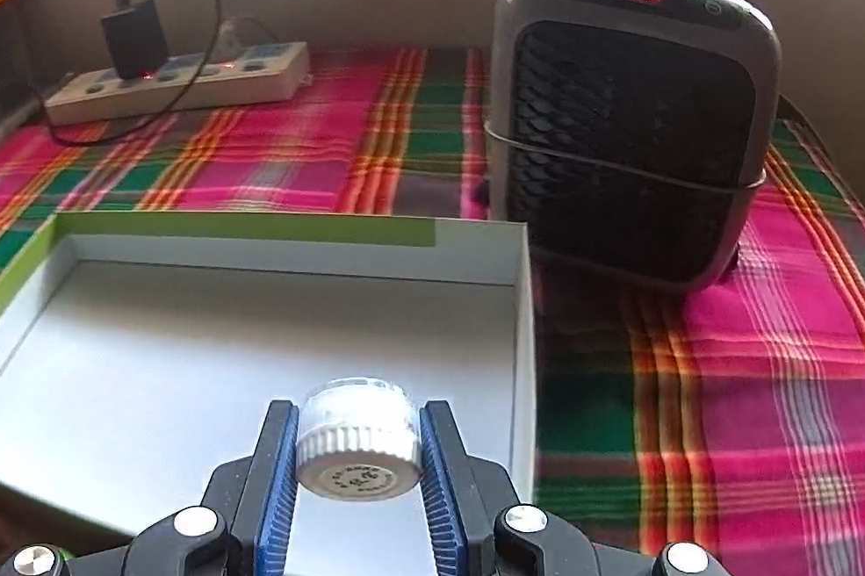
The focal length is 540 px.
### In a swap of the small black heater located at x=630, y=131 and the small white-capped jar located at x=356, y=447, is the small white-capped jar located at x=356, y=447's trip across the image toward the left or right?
right

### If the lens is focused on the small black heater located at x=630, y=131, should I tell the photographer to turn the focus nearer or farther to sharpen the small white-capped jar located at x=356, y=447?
nearer

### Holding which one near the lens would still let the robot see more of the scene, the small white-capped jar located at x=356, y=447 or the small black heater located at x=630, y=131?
the small white-capped jar

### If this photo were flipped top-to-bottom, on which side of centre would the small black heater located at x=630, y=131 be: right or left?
right

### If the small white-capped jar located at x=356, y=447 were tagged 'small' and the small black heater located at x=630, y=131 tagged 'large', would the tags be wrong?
no

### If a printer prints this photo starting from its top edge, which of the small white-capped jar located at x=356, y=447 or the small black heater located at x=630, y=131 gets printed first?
the small black heater

